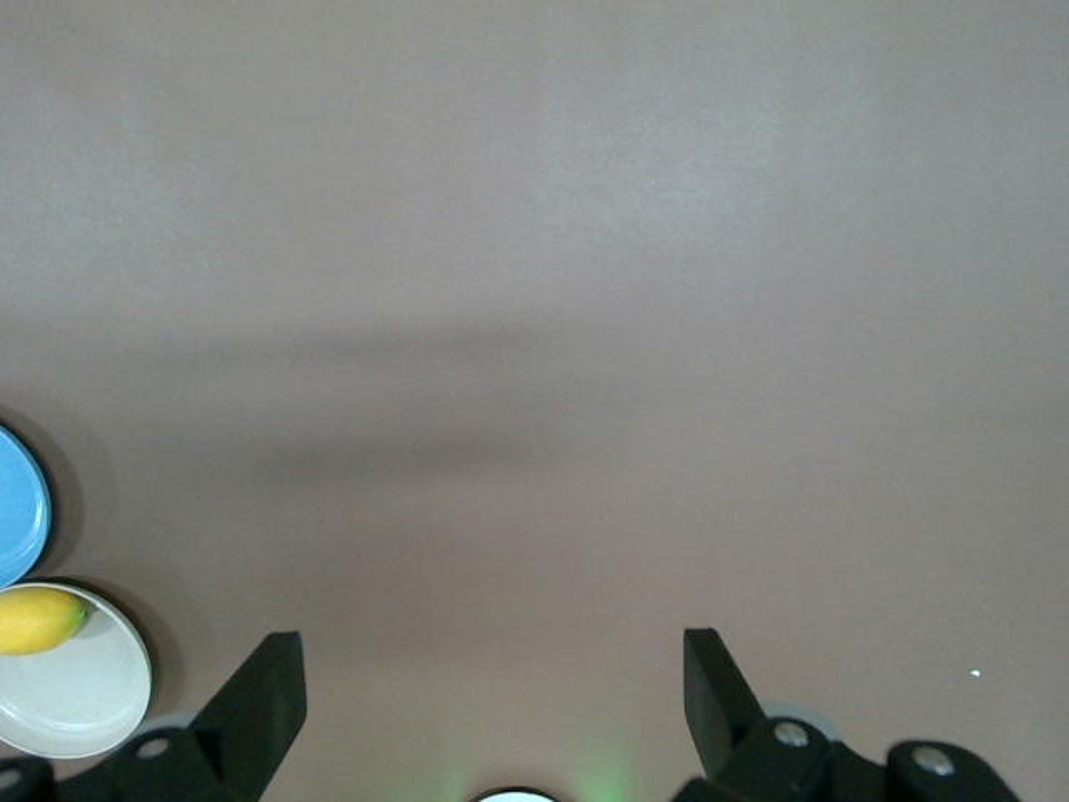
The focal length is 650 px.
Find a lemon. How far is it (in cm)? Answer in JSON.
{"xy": [39, 617], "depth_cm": 59.8}
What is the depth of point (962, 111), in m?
0.53
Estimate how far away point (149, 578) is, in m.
0.65
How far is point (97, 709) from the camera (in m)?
0.65
